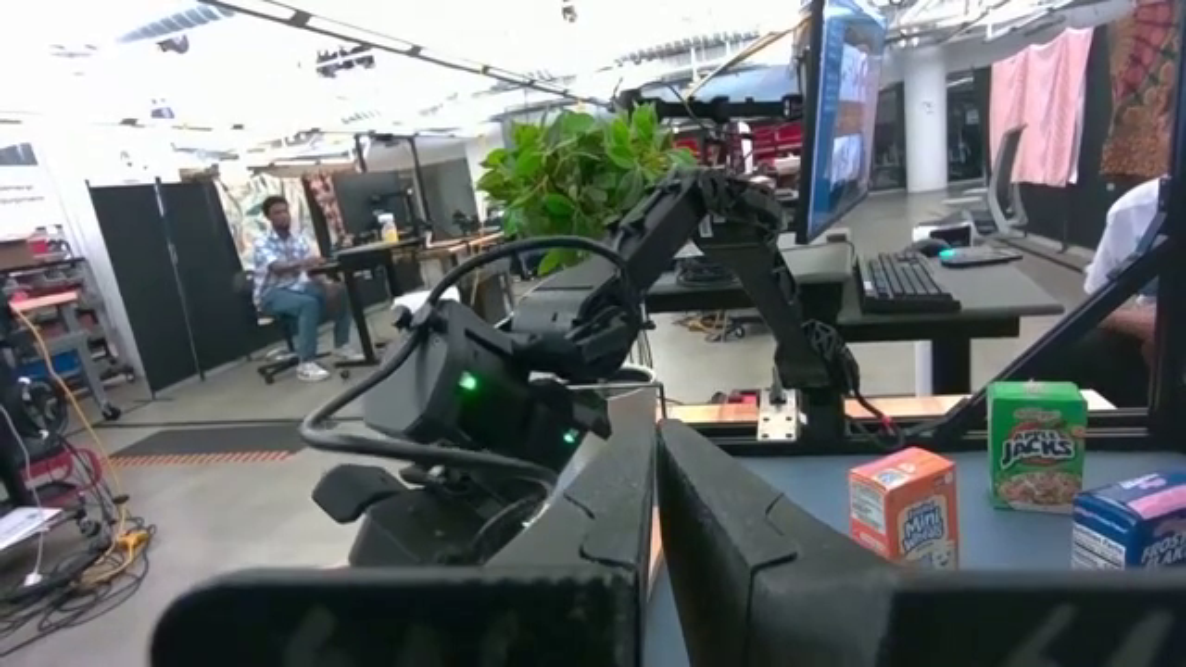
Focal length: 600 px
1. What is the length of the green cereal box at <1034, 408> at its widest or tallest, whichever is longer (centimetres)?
12.6 cm
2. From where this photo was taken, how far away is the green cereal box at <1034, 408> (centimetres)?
55.3 cm
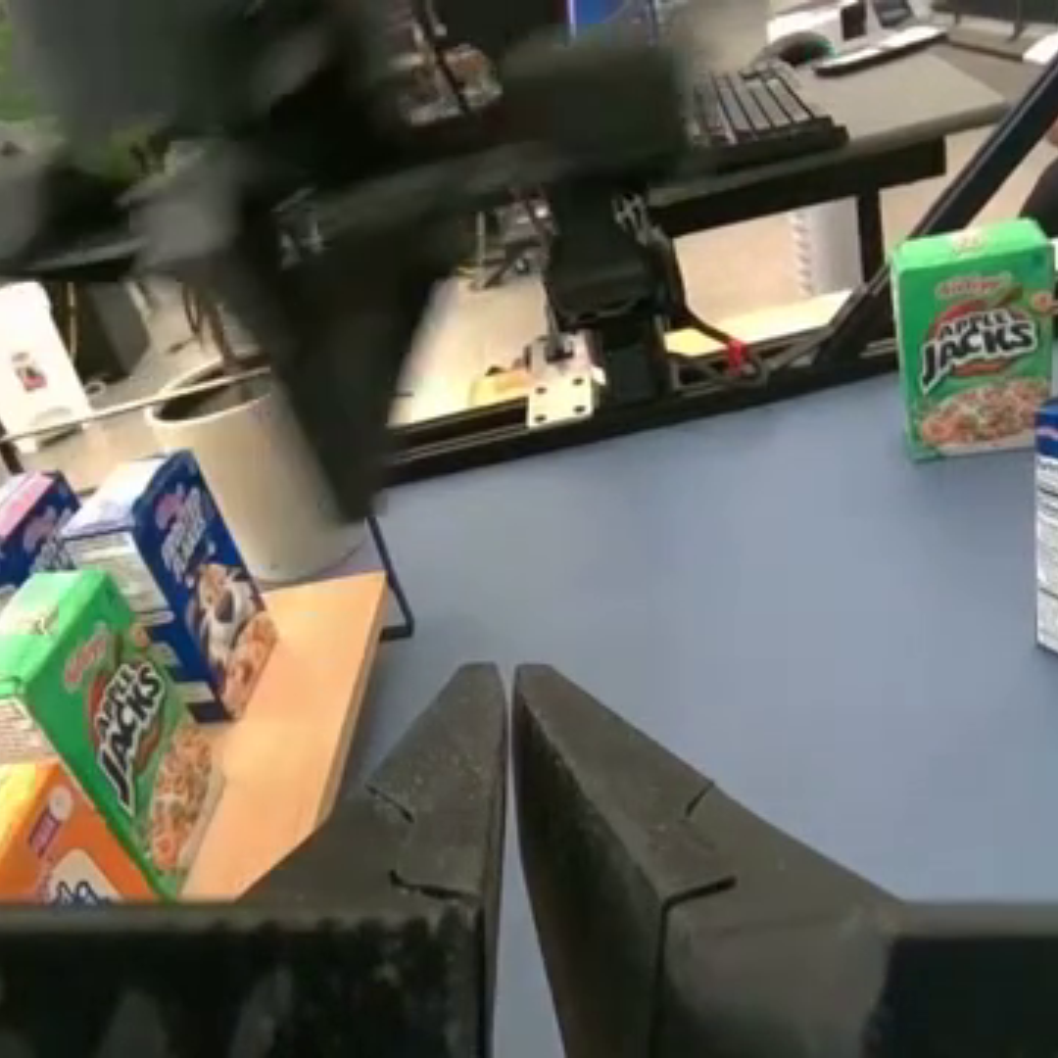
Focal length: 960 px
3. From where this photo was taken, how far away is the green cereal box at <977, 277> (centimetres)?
49.9 cm
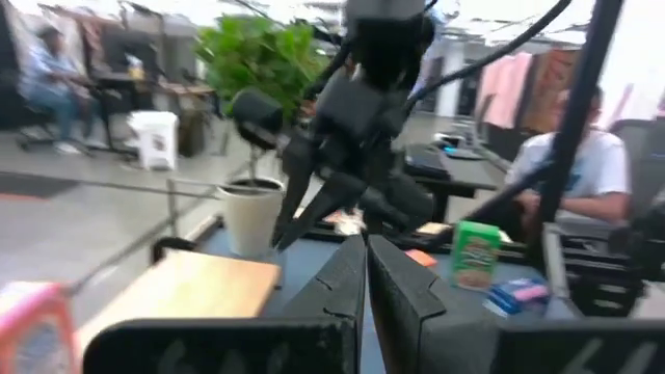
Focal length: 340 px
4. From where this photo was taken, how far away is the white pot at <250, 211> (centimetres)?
62.8 cm
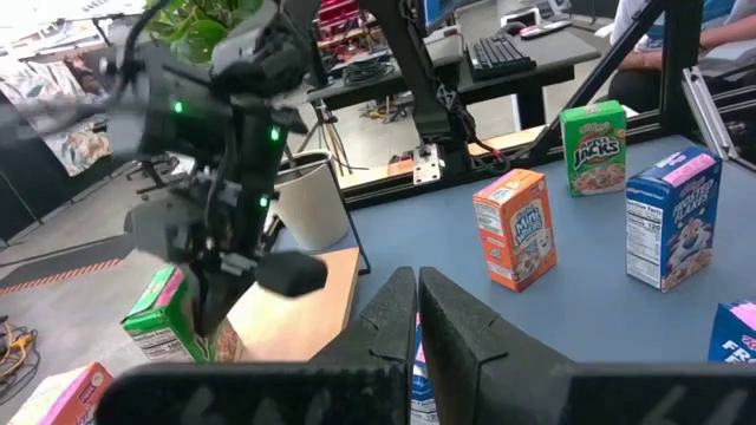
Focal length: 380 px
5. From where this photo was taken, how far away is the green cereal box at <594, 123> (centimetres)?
49.8 cm
